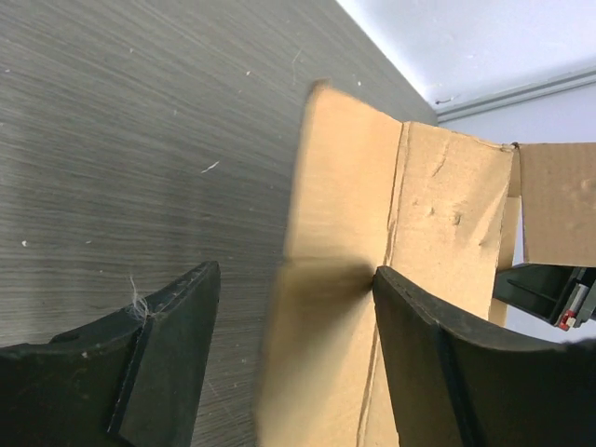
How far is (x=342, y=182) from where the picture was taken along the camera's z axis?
12.9 cm

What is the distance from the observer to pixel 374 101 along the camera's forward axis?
626mm

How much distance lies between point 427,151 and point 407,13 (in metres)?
0.571

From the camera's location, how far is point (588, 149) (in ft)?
0.565

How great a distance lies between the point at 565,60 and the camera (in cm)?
72.3

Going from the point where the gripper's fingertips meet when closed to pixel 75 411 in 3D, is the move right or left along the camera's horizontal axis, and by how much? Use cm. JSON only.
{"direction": "left", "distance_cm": 3.4}

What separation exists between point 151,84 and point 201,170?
8.1cm

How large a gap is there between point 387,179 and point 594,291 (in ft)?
1.113

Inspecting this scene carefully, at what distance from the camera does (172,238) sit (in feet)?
0.980

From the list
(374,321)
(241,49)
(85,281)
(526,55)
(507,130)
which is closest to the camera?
(374,321)

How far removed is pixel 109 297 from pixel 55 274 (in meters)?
0.039

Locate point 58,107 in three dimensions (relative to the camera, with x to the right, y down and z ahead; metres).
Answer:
(-0.160, -0.078, 0.240)

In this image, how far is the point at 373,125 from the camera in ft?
0.445

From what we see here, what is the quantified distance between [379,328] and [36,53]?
26.8 centimetres

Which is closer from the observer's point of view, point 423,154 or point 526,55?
point 423,154

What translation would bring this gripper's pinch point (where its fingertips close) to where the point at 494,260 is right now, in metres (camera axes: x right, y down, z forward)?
(0.093, -0.001, 0.018)

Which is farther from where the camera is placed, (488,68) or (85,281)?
(488,68)

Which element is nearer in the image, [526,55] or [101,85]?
[101,85]

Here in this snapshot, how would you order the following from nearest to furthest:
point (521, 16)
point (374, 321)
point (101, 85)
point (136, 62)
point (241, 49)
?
point (374, 321), point (101, 85), point (136, 62), point (241, 49), point (521, 16)

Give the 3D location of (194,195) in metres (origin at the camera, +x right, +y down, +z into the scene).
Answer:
(-0.092, -0.026, 0.320)

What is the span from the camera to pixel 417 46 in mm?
685

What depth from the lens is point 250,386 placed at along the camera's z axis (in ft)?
1.143

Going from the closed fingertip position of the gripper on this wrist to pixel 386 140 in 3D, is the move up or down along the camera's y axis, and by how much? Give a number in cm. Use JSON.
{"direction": "up", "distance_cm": 5.0}

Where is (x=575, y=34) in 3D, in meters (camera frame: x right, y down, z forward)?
(0.502, -0.344, 0.652)

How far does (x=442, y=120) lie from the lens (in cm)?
93.0

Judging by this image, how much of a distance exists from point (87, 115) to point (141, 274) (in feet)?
0.396

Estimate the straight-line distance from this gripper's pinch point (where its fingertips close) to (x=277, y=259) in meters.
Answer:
0.249
